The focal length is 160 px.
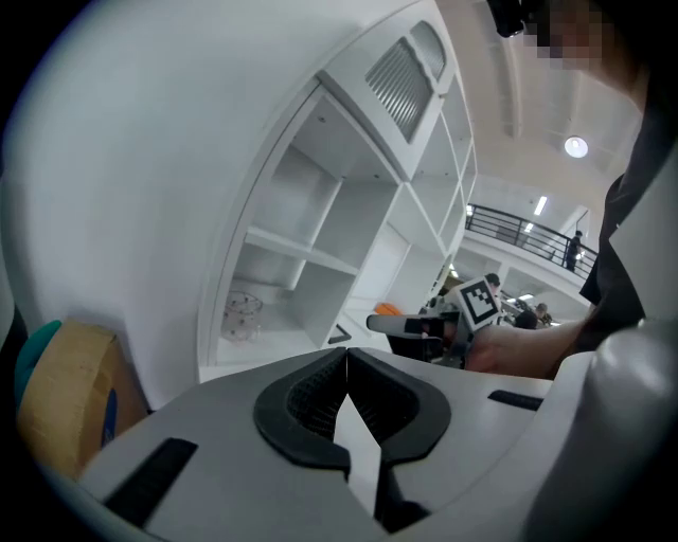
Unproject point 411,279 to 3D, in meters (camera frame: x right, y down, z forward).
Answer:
(0.433, 0.060, 0.963)

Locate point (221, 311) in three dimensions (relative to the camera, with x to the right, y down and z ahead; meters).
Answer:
(-0.184, 0.063, 0.207)

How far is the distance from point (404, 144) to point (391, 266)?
0.738 metres

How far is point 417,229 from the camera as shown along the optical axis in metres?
0.640

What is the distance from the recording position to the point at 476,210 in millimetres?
3344

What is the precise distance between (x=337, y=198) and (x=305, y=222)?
5.10 inches

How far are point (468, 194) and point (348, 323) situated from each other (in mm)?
1040

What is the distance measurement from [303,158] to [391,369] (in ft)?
1.700

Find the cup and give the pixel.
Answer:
(242,314)

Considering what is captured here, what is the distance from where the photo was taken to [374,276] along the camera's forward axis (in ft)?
2.884

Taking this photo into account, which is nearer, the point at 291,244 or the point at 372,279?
the point at 291,244

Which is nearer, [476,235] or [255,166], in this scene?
[255,166]

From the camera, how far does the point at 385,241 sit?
819 mm

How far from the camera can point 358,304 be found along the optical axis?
858 mm

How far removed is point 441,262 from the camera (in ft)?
2.824

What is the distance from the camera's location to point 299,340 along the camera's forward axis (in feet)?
1.368

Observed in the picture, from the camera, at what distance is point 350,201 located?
0.447m

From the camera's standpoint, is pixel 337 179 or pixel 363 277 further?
pixel 363 277
